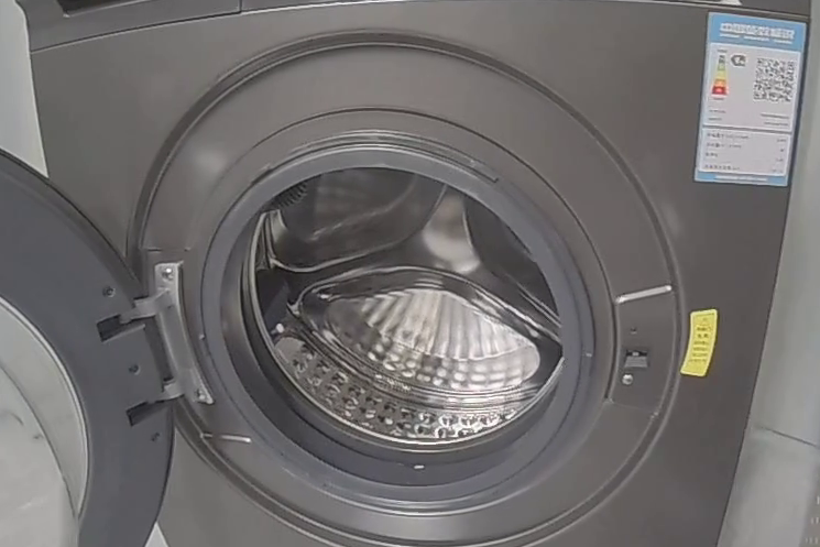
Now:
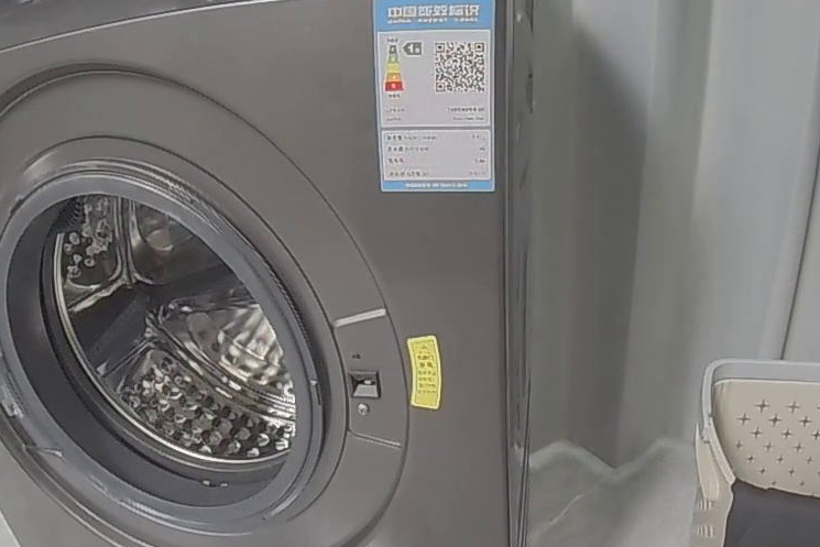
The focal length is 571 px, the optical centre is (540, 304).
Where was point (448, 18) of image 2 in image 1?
[769, 38]
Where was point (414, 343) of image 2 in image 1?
[696, 316]
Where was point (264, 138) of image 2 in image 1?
[585, 124]
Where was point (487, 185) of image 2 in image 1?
[781, 181]
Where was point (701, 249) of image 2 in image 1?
[805, 246]
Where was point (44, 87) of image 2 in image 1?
[318, 53]
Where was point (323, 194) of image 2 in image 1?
[637, 180]
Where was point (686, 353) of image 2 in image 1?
[784, 343]
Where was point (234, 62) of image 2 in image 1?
[566, 51]
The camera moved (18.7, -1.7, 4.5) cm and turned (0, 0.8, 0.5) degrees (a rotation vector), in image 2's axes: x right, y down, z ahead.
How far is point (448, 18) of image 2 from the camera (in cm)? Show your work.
Same point in image 1: (769, 38)
Lens distortion: too large to triangulate
Depth ≈ 28.3 cm
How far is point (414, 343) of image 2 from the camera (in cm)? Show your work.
Same point in image 1: (696, 316)
Lens distortion: small
Without the rotation = (696, 316) rotated by (0, -0.8, -0.5) degrees = (688, 315)
Disparity in x = 688 - 414 = 274 px
Pixels from centre = 688 - 540 = 148 px
Depth = (focal length · move right - pixels from centre · move ahead) / disparity = (571 · 18.7 - 148 · 4.5) / 274 = (10677.7 - 666) / 274 = 10011.7 / 274 = 36.5 cm
